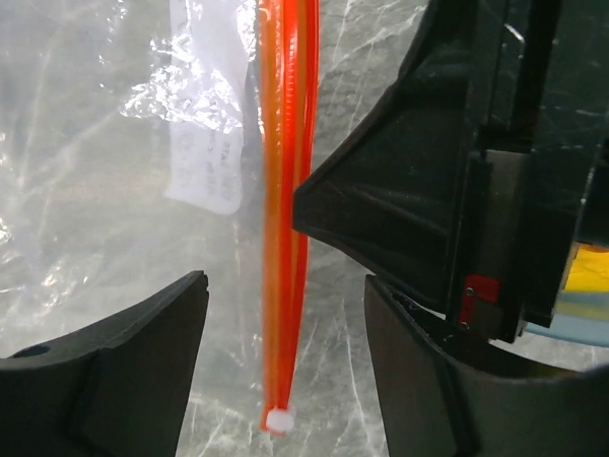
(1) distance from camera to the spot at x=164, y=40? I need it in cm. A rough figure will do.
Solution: approx. 28 cm
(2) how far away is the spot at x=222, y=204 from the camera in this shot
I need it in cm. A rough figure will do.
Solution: approx. 29 cm
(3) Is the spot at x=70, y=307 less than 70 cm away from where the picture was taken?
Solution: yep
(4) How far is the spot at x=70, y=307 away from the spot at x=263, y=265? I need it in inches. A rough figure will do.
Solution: approx. 5 in
